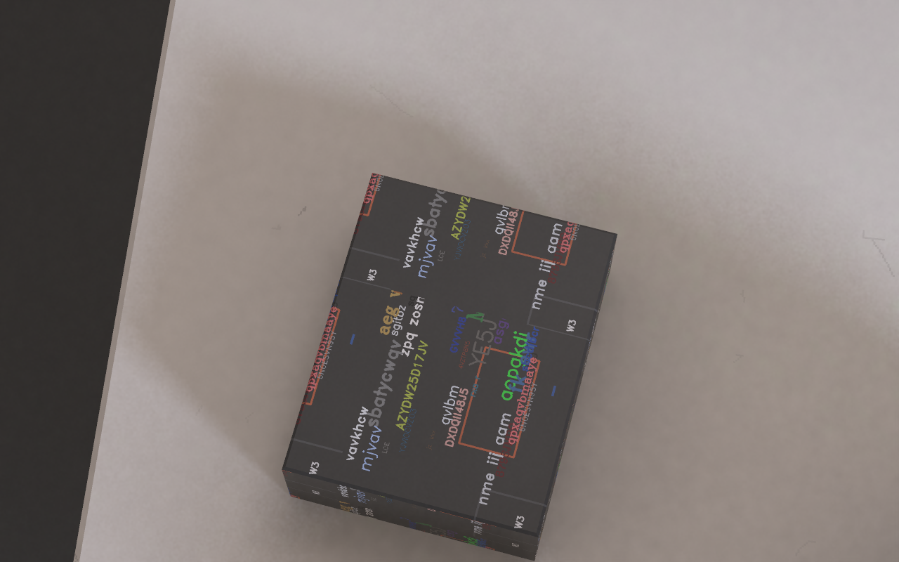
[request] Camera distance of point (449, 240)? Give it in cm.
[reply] 54.4
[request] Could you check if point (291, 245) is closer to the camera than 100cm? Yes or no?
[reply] Yes
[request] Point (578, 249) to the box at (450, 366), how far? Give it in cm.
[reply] 4.6
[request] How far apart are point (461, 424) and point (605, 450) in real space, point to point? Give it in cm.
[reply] 4.9
